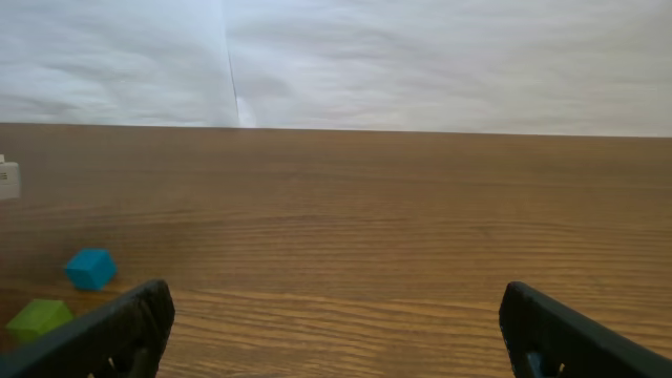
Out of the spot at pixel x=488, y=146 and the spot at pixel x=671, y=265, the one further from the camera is the spot at pixel x=488, y=146.
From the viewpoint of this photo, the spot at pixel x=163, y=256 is 0.360 metres away.
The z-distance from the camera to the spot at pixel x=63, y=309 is 0.275 metres.
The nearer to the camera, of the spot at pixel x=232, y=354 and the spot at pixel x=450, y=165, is the spot at pixel x=232, y=354.
